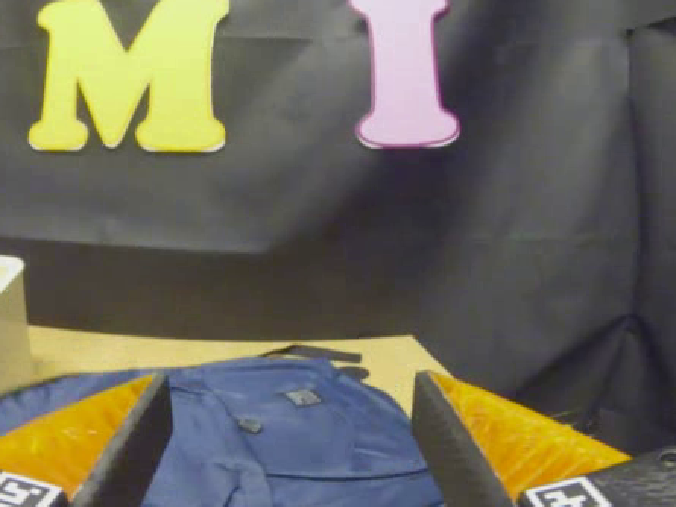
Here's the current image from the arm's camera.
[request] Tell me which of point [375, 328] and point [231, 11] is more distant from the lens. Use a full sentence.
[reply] Of point [375, 328] and point [231, 11], the one with the larger depth is point [375, 328].
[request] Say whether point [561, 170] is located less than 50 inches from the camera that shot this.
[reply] yes
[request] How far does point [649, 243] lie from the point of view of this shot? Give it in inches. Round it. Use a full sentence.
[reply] In camera coordinates, point [649, 243] has a depth of 29 inches.
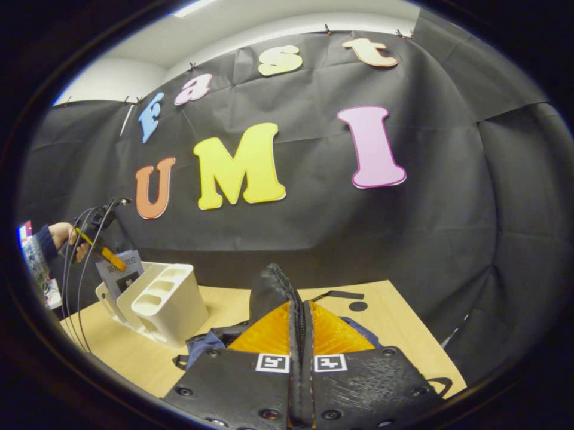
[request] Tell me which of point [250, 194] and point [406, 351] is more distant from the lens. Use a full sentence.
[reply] Of point [250, 194] and point [406, 351], the one with the larger depth is point [250, 194].
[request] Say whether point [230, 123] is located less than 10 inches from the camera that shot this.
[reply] no
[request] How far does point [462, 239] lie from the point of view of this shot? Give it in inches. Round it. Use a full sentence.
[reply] In camera coordinates, point [462, 239] has a depth of 17 inches.
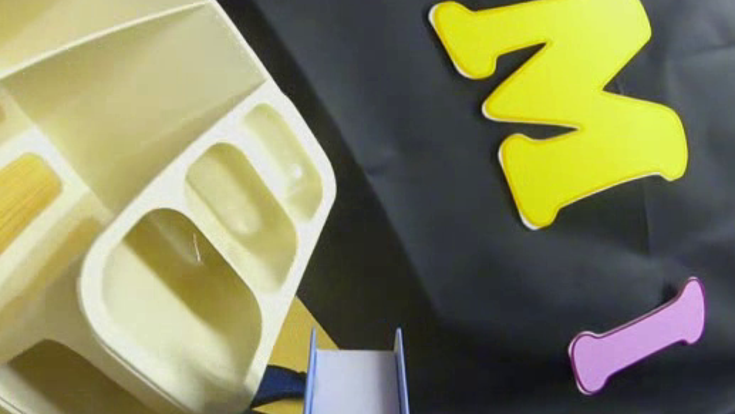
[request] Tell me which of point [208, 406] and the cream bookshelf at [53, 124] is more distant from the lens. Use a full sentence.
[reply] Of point [208, 406] and the cream bookshelf at [53, 124], the one with the larger depth is the cream bookshelf at [53, 124].
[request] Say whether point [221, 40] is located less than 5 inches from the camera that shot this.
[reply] no
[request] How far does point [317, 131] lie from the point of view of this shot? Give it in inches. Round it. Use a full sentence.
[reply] In camera coordinates, point [317, 131] has a depth of 21 inches.
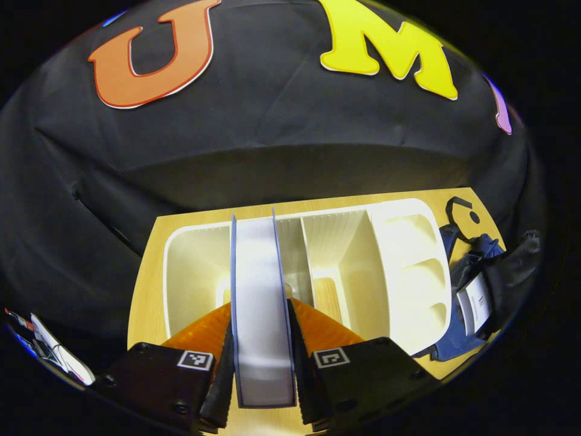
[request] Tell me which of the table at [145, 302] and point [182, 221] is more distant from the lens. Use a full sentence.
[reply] Of the table at [145, 302] and point [182, 221], the one with the larger depth is point [182, 221].
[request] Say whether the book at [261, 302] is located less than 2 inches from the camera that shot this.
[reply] no
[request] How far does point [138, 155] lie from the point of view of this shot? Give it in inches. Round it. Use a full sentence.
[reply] In camera coordinates, point [138, 155] has a depth of 12 inches.
